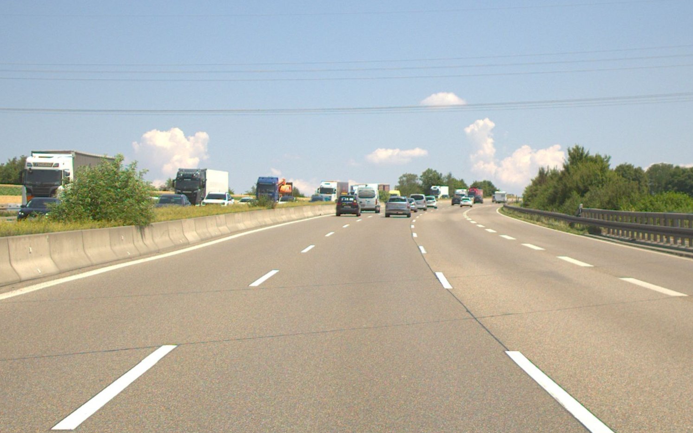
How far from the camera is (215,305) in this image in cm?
2297

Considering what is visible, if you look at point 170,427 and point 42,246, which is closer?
point 170,427

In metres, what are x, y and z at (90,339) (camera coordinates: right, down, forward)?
(-2.75, 1.32, 17.11)

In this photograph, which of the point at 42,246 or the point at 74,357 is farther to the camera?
the point at 42,246

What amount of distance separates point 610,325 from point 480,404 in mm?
8490

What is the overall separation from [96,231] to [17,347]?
19.3 metres

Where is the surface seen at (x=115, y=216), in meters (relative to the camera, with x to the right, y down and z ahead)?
(-6.21, 0.00, 42.85)

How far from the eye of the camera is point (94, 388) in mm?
12810

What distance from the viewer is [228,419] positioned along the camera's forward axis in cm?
1113

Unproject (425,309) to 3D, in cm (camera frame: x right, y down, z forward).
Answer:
(113, 132, 2277)

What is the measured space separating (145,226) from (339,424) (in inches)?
1251

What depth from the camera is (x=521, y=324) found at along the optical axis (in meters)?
20.3

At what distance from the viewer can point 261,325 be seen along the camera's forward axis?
19311 millimetres

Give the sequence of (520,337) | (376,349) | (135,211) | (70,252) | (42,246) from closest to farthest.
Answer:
(376,349) < (520,337) < (42,246) < (70,252) < (135,211)

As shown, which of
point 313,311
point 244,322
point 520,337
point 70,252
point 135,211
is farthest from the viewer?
point 135,211

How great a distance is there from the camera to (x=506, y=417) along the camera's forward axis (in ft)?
37.4

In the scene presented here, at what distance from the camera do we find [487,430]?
10666mm

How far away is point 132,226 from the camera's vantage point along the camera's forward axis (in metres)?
40.1

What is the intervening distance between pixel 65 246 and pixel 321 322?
13.1 meters

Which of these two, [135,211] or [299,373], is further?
[135,211]

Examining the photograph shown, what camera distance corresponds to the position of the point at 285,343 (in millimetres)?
17052

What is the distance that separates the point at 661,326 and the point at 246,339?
561 centimetres

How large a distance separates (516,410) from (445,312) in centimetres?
1057
